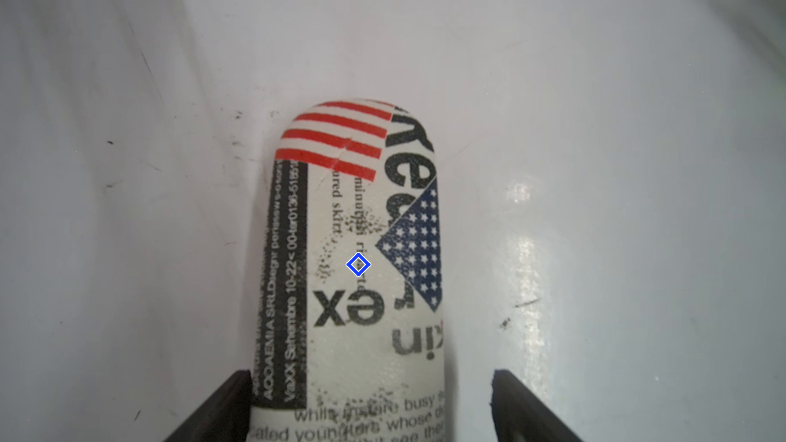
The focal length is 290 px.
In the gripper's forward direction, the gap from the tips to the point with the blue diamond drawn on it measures 1.2 centimeters.
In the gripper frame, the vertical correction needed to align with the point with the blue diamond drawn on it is 3.8 centimeters up.
